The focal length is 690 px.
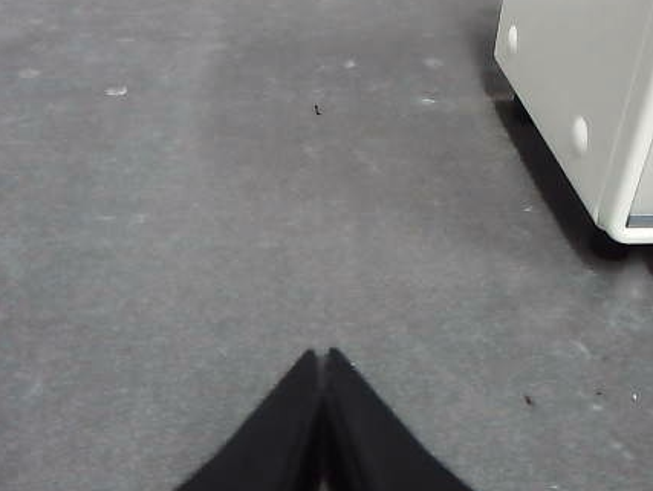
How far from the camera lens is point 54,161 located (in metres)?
0.413

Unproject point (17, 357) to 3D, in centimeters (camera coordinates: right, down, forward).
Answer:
(-12.6, 4.5, 28.7)

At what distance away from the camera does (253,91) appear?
0.497 meters

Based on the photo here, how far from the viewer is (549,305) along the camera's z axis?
0.314 meters

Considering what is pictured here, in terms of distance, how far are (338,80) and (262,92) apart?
6.0cm

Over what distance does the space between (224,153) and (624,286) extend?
23.5 centimetres

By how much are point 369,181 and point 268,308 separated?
0.120 m

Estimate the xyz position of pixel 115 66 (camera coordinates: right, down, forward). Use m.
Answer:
(-0.163, -0.138, 0.529)

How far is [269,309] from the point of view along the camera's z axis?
1.018 ft

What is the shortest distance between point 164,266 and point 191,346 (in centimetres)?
5.7

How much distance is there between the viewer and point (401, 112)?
1.545 ft

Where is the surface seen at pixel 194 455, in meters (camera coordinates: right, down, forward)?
(-0.046, 0.074, 0.250)

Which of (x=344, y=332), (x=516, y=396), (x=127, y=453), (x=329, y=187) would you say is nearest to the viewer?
(x=127, y=453)

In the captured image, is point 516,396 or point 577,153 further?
point 577,153

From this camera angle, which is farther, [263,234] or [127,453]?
[263,234]

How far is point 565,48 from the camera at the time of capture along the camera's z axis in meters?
0.342

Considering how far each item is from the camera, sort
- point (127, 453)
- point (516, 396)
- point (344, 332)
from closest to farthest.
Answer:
1. point (127, 453)
2. point (516, 396)
3. point (344, 332)

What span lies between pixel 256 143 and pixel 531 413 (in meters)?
0.242

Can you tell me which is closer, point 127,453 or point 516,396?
point 127,453

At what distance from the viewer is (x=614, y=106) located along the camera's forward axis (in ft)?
0.960

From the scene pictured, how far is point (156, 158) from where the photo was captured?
0.417 meters

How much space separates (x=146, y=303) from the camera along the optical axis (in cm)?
31.3

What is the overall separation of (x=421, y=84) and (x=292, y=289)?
0.247 metres
